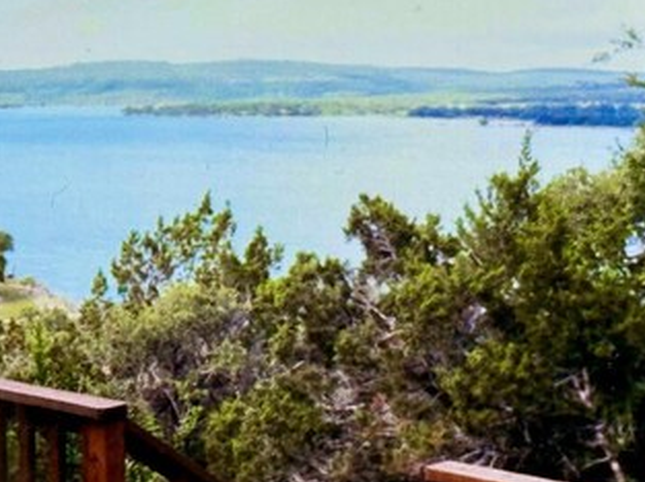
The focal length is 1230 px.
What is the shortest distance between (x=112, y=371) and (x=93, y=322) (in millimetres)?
112

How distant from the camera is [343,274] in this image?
231 cm

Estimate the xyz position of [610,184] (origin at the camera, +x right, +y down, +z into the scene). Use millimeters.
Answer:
(519, -105, 2293)

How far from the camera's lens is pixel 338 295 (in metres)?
2.34

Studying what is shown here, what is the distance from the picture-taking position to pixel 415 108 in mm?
2251

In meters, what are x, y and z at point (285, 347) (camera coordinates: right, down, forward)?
(-0.07, 0.20, 2.36)

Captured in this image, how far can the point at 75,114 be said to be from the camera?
84.2 inches

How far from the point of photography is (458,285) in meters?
2.36

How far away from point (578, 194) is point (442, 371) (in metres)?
0.41

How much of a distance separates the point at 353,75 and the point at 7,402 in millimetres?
841

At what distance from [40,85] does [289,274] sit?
0.58 metres

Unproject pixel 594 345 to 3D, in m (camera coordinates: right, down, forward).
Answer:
(0.49, 0.19, 2.33)

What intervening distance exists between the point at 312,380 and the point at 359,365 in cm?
9

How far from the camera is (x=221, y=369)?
2.34m

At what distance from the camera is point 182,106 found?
7.22 feet

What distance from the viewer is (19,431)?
6.94 ft

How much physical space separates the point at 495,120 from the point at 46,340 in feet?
3.01

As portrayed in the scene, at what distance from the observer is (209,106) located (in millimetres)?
2222
